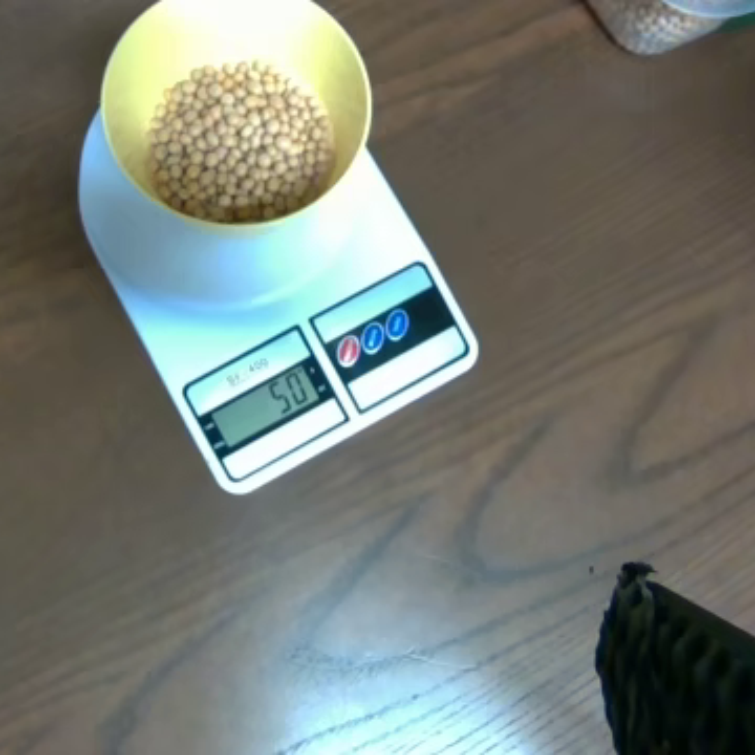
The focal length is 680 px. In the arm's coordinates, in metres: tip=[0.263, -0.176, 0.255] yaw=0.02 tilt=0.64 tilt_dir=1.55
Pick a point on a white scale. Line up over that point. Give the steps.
White scale: at (292, 370)
Where the gripper would land: (273, 538)
Gap right in the image ≈ 0.009 m
Gap up in the image ≈ 0.084 m
Image right, in the arm's axes = (cos(yaw), sin(yaw)) = (cos(0.02), sin(0.02)) = (1.000, 0.020)
Image up, in the arm's axes = (-sin(yaw), cos(yaw)) = (-0.020, 1.000)
Move = gap right × image right + gap up × image up = 0.009 × (1.000, 0.020) + 0.084 × (-0.020, 1.000) = (0.007, 0.084) m
Goal = tip + move = (0.263, -0.176) + (0.007, 0.084) = (0.270, -0.092) m
Distance to move = √(0.007² + 0.084²) = 0.084 m
Lined up before moving (within 0.02 m)? 0.084 ≥ 0.02, so no
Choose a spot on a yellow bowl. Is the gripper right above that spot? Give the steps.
Yellow bowl: at (189, 34)
Where the gripper would land: (273, 538)
Gap right in the image ≈ -0.043 m
Gap up in the image ≈ 0.237 m
Image right, in the arm's axes = (cos(yaw), sin(yaw)) = (cos(0.02), sin(0.02)) = (1.000, 0.020)
Image up, in the arm's axes = (-sin(yaw), cos(yaw)) = (-0.020, 1.000)
Move = gap right × image right + gap up × image up = -0.043 × (1.000, 0.020) + 0.237 × (-0.020, 1.000) = (-0.048, 0.236) m
Goal = tip + move = (0.263, -0.176) + (-0.048, 0.236) = (0.215, 0.060) m
Distance to move = √((-0.048)² + 0.236²) = 0.241 m
Lined up (within 0.02 m)? 0.241 ≥ 0.02, so no
